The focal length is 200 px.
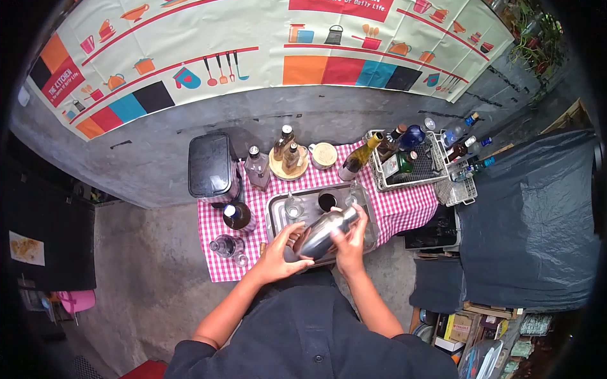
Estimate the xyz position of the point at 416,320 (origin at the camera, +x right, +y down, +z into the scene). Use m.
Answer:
(1.026, 1.196, 1.281)

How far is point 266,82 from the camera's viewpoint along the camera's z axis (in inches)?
18.33

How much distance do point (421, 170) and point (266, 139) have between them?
737 mm

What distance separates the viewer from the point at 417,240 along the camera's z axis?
1.216 m

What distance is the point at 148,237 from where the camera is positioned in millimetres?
1285

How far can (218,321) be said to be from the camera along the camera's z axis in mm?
321

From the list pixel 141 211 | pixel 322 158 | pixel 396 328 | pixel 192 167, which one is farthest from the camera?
pixel 141 211

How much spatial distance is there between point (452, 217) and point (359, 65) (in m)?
1.087

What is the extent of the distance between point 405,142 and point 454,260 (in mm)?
938

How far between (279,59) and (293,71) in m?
0.058

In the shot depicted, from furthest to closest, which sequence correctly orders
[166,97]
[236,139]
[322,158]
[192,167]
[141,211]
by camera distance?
[141,211], [322,158], [236,139], [192,167], [166,97]

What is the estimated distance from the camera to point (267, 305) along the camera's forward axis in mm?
364

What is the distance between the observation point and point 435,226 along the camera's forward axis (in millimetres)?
1037

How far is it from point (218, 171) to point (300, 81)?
33.9 cm

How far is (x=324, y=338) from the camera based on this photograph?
0.214m

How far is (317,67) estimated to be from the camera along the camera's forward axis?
43.3 cm

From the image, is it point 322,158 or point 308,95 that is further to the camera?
point 322,158

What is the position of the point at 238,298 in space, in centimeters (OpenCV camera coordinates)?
(-13.7, 22.8, 35.1)

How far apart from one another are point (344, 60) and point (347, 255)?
1.527 feet

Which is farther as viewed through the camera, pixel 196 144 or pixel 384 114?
pixel 384 114

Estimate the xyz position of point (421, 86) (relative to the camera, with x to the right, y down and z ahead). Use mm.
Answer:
(402, -355, 519)

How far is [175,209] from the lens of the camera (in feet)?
4.441

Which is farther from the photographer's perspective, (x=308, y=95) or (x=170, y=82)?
(x=308, y=95)
